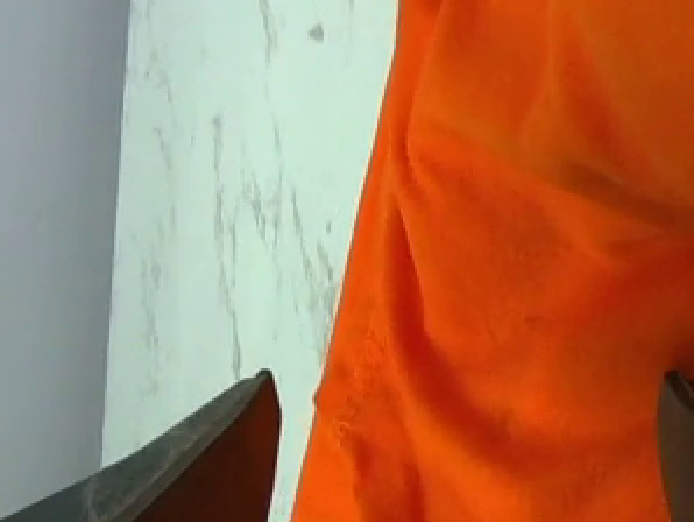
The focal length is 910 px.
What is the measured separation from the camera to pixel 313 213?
11.73 inches

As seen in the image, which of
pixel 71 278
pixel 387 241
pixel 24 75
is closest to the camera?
pixel 387 241

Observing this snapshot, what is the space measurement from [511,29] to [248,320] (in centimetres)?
22.3

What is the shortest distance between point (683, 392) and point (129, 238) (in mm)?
472

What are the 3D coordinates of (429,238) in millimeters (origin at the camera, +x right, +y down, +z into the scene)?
(16, -4, 176)

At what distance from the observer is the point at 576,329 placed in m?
0.148

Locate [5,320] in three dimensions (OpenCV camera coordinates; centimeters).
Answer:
(-23.2, 4.1, 66.7)

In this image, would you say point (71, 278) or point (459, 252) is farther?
point (71, 278)

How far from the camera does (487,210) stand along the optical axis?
0.166 metres

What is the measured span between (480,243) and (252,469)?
0.203 feet

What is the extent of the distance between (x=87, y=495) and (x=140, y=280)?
0.446m

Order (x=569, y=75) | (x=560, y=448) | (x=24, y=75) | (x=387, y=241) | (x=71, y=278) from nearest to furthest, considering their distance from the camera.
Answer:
(x=569, y=75), (x=560, y=448), (x=387, y=241), (x=24, y=75), (x=71, y=278)

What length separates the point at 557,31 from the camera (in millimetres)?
137

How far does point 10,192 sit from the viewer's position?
2.074 ft

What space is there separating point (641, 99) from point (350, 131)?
0.155 meters

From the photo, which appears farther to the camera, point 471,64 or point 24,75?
point 24,75

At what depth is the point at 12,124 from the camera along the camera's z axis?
2.019ft

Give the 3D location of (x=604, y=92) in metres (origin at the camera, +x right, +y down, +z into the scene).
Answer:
(0.037, -0.024, 0.127)

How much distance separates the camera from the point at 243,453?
12.7 centimetres

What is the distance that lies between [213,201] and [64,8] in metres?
0.264

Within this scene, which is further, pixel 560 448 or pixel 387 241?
pixel 387 241

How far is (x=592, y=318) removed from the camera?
14.5cm

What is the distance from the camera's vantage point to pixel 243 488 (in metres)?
0.127
